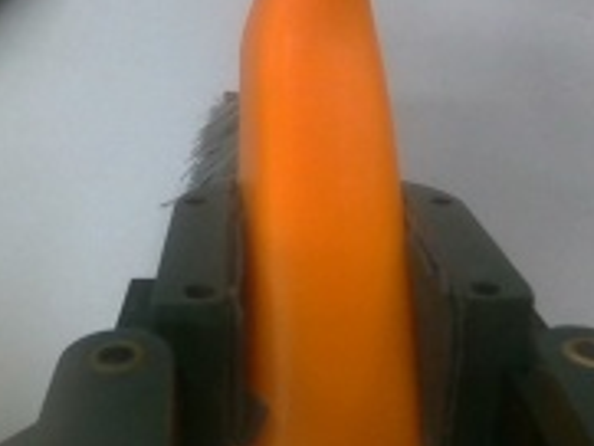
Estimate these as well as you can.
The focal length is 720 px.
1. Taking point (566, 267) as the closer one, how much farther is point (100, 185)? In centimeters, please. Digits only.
4.7
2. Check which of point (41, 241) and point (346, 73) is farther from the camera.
point (41, 241)
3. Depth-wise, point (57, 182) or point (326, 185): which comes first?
point (326, 185)
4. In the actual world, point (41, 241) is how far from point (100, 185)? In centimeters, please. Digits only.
2.2
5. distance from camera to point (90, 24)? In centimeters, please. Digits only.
22.1
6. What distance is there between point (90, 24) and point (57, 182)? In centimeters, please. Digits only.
5.8
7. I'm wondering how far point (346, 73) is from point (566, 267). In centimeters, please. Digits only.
7.5
